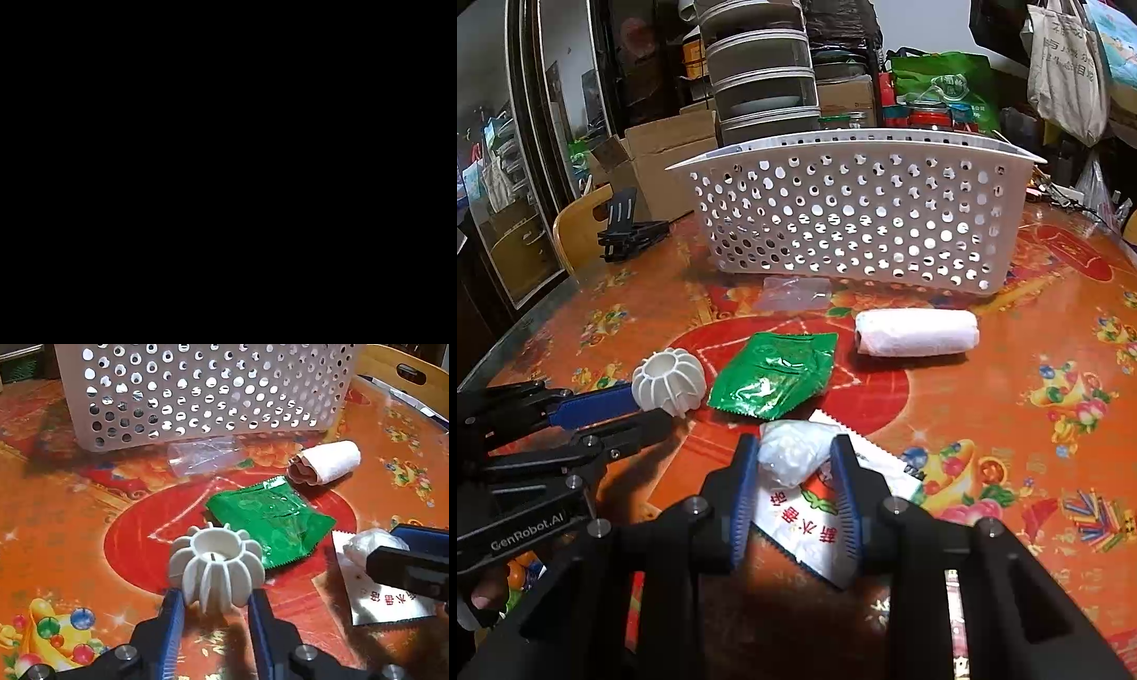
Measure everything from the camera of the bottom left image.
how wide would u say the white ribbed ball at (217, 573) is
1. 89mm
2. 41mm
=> 2
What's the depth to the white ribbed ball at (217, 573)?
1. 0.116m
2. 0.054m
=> 1
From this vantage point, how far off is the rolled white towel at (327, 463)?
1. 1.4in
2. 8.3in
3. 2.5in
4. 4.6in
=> 2
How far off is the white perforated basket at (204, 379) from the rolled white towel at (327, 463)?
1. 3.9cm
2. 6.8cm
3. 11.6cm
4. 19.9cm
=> 3
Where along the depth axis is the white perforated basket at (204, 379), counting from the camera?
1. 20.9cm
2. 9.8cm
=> 1
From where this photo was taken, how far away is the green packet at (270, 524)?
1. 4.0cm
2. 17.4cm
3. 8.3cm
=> 2
